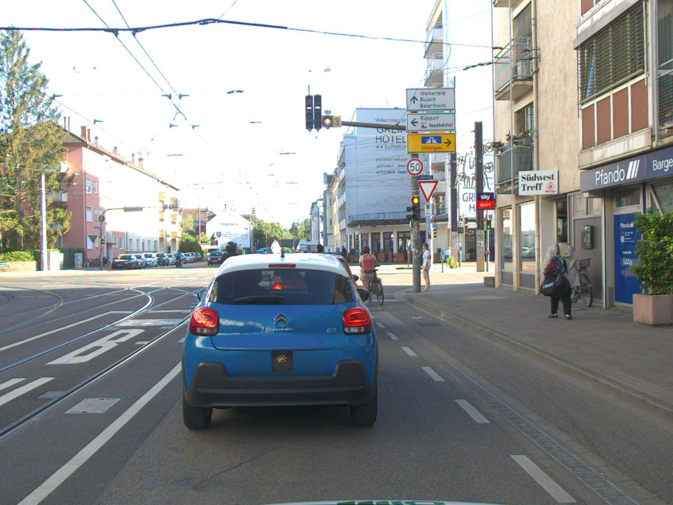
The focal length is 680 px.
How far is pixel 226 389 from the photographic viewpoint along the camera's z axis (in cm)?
542

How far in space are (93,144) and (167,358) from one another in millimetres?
70616

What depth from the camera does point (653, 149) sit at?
11.8m

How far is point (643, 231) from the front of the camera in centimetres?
1169

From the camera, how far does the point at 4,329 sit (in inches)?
555

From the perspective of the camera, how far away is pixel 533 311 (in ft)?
47.6

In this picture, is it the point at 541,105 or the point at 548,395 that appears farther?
the point at 541,105

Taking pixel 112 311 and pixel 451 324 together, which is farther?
pixel 112 311

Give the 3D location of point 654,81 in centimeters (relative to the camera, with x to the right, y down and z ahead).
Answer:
(550, -282, 1157)

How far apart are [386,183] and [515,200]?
53.3 meters

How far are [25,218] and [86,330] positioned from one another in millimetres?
51673

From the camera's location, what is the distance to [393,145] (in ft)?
244

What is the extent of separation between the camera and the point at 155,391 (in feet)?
24.6

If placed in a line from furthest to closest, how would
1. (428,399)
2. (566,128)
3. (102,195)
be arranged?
(102,195)
(566,128)
(428,399)

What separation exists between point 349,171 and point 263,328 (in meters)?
69.2

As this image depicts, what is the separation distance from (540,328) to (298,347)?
24.6ft

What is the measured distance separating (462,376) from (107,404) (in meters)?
4.26

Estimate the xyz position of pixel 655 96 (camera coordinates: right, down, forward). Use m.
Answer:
(5.50, -2.57, 11.56)

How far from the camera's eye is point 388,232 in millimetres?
71754

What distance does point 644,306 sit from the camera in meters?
11.5

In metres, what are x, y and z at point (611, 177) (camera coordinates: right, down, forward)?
(5.52, -1.43, 13.45)

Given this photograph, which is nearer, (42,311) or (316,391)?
(316,391)

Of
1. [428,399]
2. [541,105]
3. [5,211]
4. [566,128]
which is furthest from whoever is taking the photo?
[5,211]
